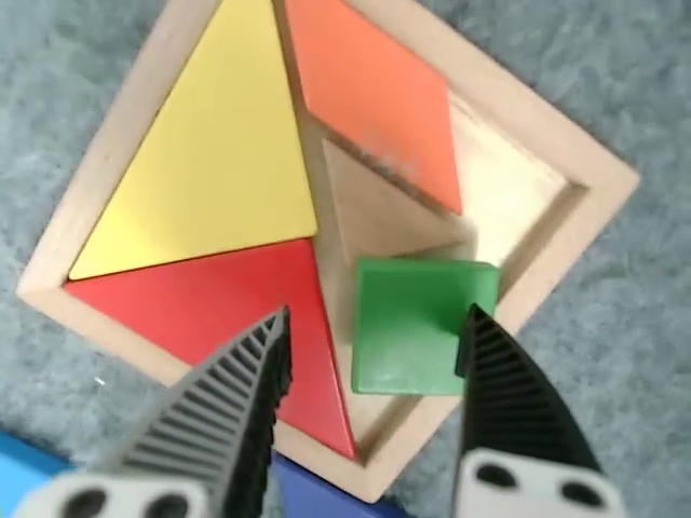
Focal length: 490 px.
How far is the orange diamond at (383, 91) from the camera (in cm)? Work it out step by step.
True span: about 2.3 cm
Edge pixels: (348, 139), (412, 53)
Span in pixels = sqrt((412 - 348)^2 + (139 - 53)^2) = 107 px
Distance from the camera = focal length * true span / span in pixels = 490 * 2.3 / 107 = 10.5 cm
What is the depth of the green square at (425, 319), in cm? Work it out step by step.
True span: about 3.4 cm
Edge pixels: (423, 395), (428, 260)
Span in pixels = sqrt((428 - 423)^2 + (395 - 260)^2) = 135 px
Distance from the camera = focal length * true span / span in pixels = 490 * 3.4 / 135 = 12.3 cm
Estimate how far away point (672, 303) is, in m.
0.13
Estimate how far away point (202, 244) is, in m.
0.12
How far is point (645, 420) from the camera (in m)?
0.14
